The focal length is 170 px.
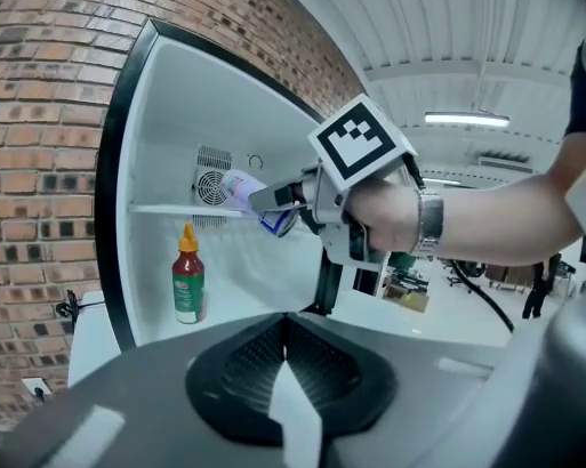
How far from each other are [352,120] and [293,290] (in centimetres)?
42.0

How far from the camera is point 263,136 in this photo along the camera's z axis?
0.374 meters

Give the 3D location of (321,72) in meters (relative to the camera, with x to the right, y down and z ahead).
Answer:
(0.211, -1.085, 0.895)

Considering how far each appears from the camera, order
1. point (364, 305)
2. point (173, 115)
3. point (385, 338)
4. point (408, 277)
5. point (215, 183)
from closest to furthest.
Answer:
point (385, 338) → point (173, 115) → point (215, 183) → point (364, 305) → point (408, 277)

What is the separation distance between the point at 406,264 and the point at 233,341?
3.198m

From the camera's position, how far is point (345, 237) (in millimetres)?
183

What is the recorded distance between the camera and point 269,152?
1.535 feet

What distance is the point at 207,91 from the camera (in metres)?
0.199

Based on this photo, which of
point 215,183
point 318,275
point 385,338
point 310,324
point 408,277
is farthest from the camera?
point 408,277

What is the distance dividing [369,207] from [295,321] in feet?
0.394

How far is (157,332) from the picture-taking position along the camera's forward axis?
0.214 m

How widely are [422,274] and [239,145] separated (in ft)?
8.092

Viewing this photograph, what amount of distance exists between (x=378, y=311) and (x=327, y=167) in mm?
532

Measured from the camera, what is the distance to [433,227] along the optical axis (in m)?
0.142

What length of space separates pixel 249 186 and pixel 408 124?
3.864 meters

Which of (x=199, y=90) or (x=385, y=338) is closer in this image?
(x=385, y=338)

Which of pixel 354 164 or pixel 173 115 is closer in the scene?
pixel 354 164

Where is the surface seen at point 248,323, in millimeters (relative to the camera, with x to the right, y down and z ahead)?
(-25, 51, 90)

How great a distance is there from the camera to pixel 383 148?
0.407 feet

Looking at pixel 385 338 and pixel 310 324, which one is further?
pixel 310 324

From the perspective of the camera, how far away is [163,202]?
0.303 m

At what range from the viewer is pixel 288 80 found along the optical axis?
706 mm

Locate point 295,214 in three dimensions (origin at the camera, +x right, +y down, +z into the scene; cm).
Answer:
(0.3, -2.6, 22.2)
